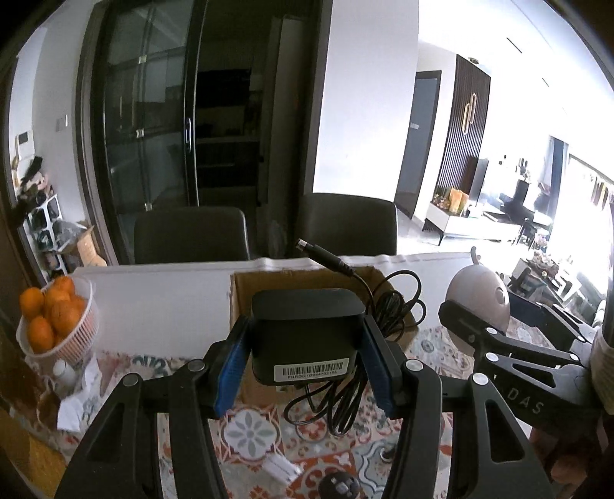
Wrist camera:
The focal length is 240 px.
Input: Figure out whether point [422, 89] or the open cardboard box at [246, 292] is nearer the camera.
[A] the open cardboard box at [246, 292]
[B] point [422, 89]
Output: A
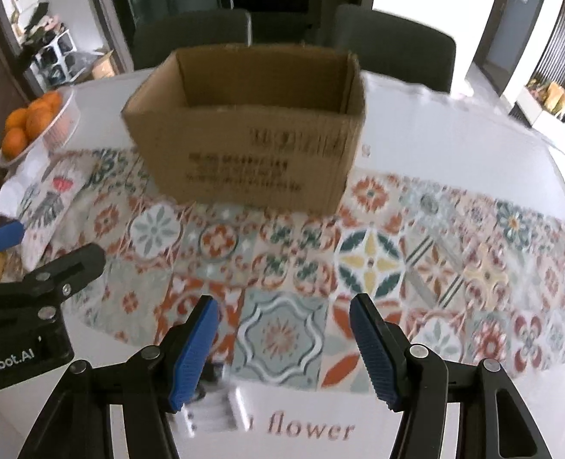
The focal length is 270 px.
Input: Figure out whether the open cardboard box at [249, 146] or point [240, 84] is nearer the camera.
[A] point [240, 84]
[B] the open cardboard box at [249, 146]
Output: B
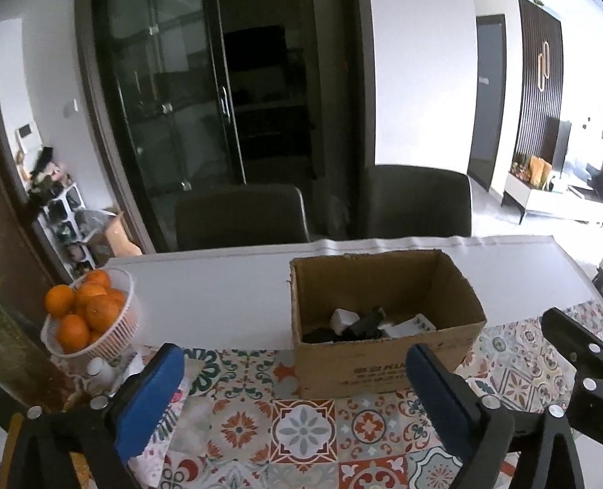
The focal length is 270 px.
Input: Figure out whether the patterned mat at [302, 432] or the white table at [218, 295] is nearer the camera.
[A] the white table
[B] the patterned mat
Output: B
